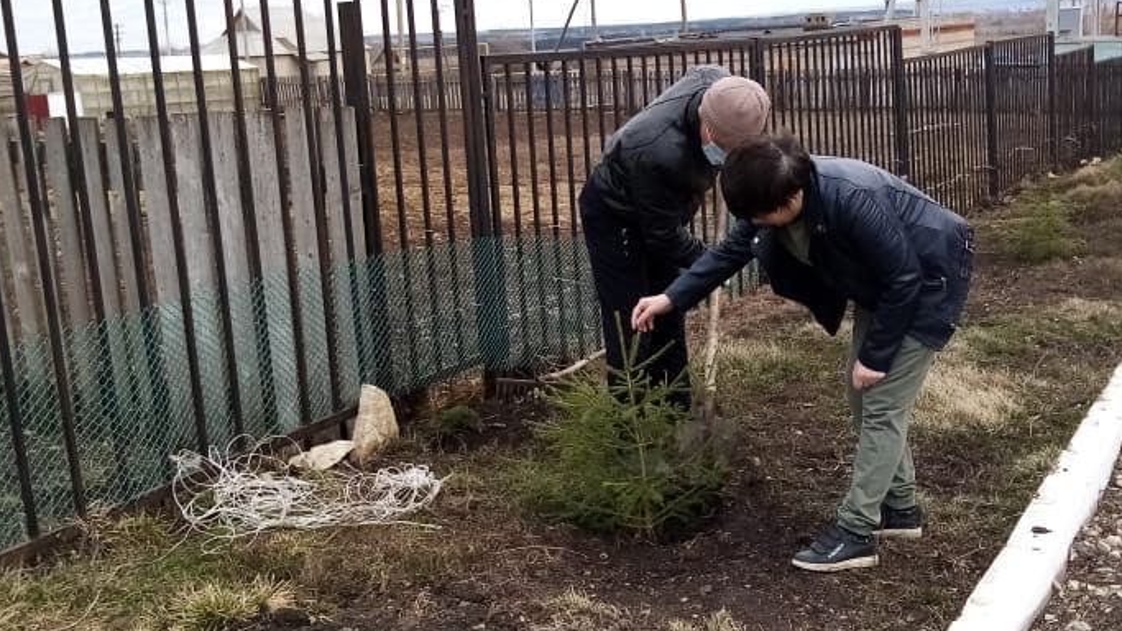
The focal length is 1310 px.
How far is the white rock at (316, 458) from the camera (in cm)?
525.4
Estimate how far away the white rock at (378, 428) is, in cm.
555.5
